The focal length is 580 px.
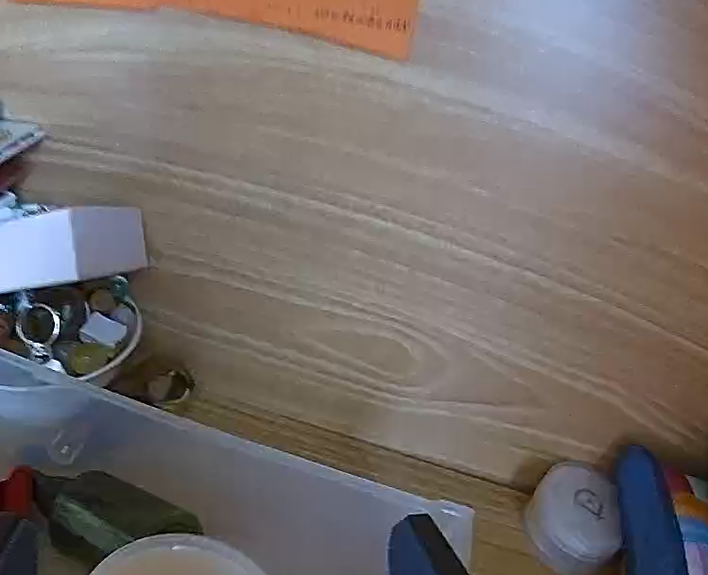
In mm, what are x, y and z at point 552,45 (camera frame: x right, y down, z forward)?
(94, -109, 237)

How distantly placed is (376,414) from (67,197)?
21.4 cm

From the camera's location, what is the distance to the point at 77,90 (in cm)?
26.9

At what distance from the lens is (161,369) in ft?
1.054

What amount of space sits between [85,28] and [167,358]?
19.3 cm

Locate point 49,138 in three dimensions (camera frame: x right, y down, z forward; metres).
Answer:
(-0.159, -0.087, 0.281)

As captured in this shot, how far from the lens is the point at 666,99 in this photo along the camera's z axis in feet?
0.779

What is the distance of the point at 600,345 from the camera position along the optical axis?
0.295 meters

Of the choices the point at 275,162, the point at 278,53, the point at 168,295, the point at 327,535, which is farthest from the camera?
the point at 168,295

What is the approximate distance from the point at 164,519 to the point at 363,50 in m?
0.213

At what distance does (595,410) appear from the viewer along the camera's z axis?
31.2 centimetres

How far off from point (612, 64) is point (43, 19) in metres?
0.275

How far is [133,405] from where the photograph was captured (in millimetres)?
208

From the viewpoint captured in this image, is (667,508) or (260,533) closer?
(260,533)

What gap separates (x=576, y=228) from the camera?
0.895ft

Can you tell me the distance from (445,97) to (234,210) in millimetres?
119

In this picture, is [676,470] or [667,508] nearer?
[667,508]

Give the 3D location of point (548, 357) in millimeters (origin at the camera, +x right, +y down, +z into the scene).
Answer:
(106, 34, 303)

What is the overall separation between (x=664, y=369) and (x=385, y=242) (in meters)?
0.173

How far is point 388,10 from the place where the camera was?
0.241m

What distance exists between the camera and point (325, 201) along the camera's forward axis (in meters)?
0.284

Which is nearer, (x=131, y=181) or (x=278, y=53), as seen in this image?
(x=278, y=53)

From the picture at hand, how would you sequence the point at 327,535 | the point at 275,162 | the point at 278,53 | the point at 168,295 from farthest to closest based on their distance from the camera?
the point at 168,295 → the point at 275,162 → the point at 278,53 → the point at 327,535
